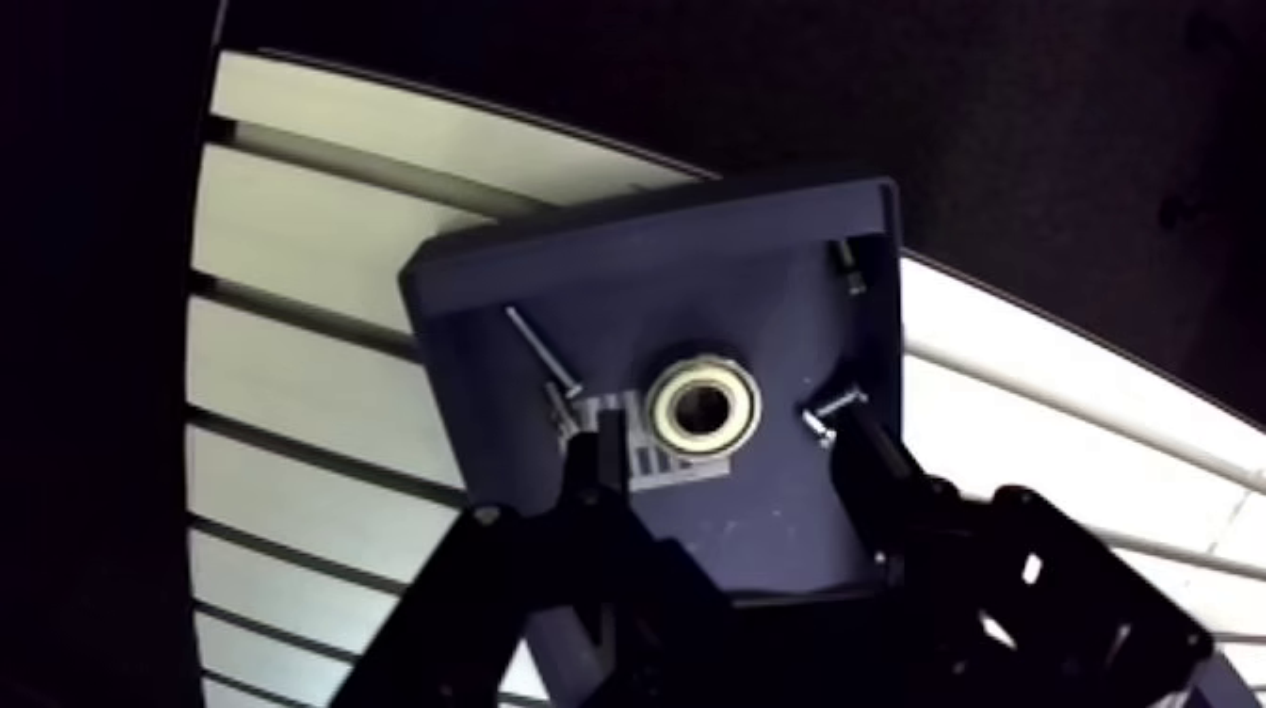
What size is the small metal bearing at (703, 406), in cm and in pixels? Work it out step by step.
True span ≈ 3.2 cm
Edges: (664, 447), (741, 369)
Apparent span = √((741 − 664)² + (447 − 369)²) = 110 px
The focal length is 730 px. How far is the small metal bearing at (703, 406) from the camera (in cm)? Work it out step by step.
Distance = focal length × true span / apparent span = 730 × 3.2 / 110 = 21.2 cm
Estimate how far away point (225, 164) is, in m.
0.188
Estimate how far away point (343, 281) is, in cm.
20.5
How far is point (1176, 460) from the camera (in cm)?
24.3
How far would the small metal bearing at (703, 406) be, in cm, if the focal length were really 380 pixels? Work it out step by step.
Distance = focal length × true span / apparent span = 380 × 3.2 / 110 = 11.1 cm
